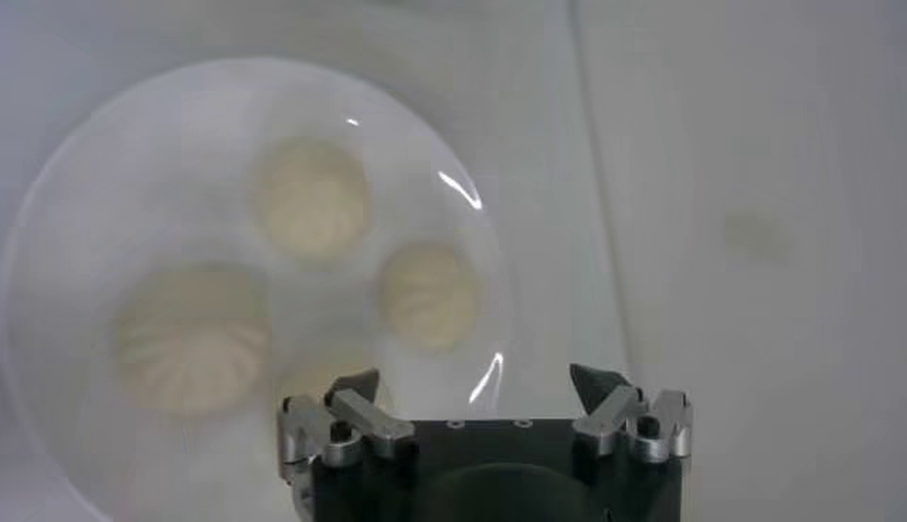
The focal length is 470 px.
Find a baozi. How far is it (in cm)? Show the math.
Position in the image: (311, 192)
Edges: (298, 257), (327, 141)
Span in the image = sqrt((327 - 298)**2 + (257 - 141)**2) = 120 px
True span ~ 8.6 cm
Distance = focal length * true span / span in the image = 470 * 8.6 / 120 = 33.7 cm
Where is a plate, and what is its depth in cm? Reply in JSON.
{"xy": [84, 185], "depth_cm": 23.9}
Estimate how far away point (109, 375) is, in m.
0.241
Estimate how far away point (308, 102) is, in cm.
32.1
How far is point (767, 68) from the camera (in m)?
0.414
